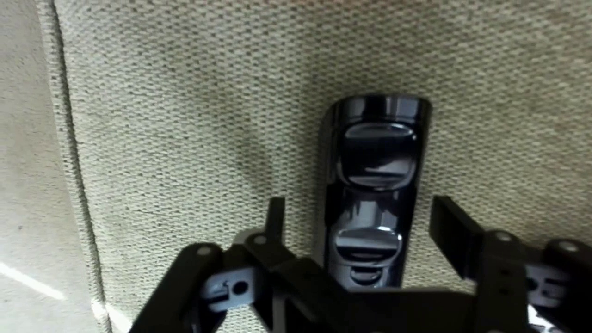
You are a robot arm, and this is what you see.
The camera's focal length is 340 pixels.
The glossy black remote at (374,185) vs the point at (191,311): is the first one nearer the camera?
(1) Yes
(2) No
2
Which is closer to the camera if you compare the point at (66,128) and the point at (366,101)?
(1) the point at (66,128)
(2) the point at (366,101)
2
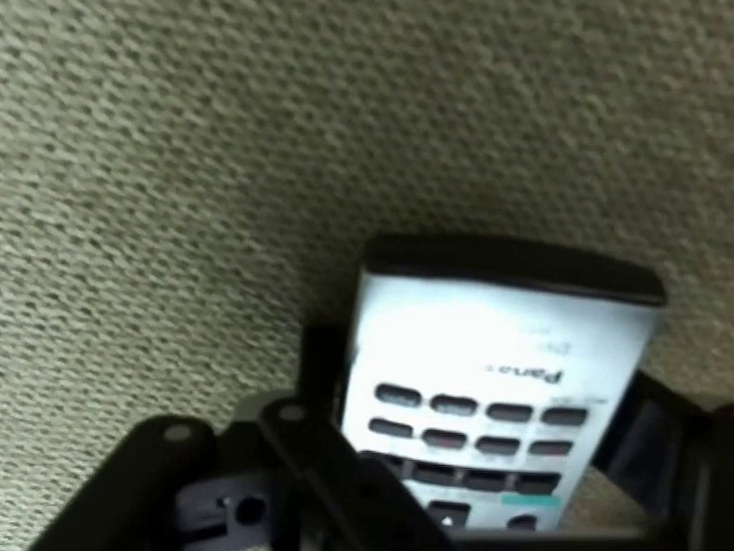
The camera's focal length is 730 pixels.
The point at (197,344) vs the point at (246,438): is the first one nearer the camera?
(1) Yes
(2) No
2
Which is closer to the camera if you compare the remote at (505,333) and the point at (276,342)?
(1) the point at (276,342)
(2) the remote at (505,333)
2
